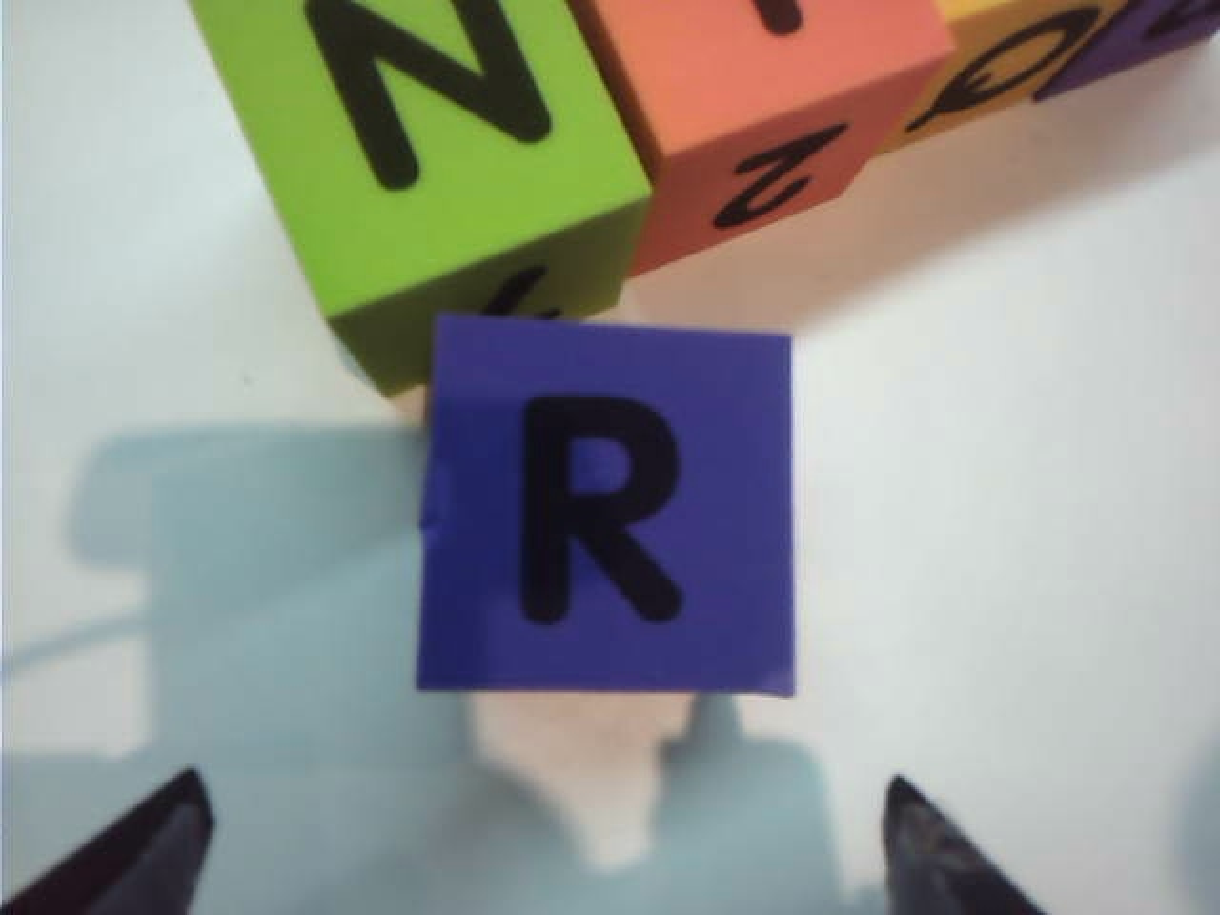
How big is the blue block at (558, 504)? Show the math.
True span ≈ 5.0 cm
Edge pixels: (426, 502), (790, 508)
Span in pixels = √((790 - 426)² + (508 - 502)²) = 364 px
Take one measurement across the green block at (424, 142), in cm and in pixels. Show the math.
True span ≈ 4.9 cm
Edge pixels: (277, 205), (595, 71)
Span in pixels = √((595 - 277)² + (205 - 71)²) = 345 px
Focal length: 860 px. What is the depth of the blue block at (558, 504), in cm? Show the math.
Distance = focal length · true span / span in pixels = 860 · 5.0 / 364 = 11.8 cm
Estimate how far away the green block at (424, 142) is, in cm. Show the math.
Distance = focal length · true span / span in pixels = 860 · 4.9 / 345 = 12.2 cm
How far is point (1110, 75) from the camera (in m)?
0.20
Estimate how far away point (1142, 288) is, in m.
0.19
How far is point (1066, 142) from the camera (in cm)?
19.3
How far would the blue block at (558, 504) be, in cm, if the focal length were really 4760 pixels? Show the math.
Distance = focal length · true span / span in pixels = 4760 · 5.0 / 364 = 65.4 cm
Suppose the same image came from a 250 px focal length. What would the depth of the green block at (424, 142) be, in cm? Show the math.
Distance = focal length · true span / span in pixels = 250 · 4.9 / 345 = 3.6 cm
